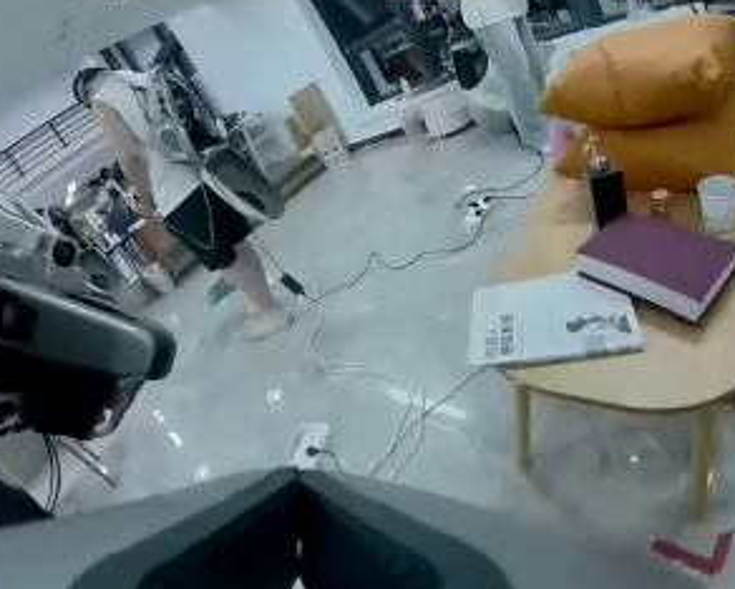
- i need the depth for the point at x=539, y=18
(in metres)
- 2.938 metres
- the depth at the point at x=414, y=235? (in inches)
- 83.8 inches
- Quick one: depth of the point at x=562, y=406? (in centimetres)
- 95.9 centimetres
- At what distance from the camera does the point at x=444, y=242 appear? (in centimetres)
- 192.6 centimetres
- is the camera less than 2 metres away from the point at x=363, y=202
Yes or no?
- No
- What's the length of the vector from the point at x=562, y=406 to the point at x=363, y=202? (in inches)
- 90.1 inches
